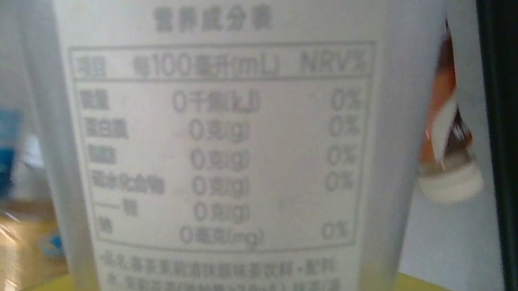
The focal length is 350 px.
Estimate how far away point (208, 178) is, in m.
0.043
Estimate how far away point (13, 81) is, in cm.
25.6
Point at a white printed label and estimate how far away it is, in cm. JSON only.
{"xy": [222, 46], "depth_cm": 3.9}
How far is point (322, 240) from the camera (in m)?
0.045
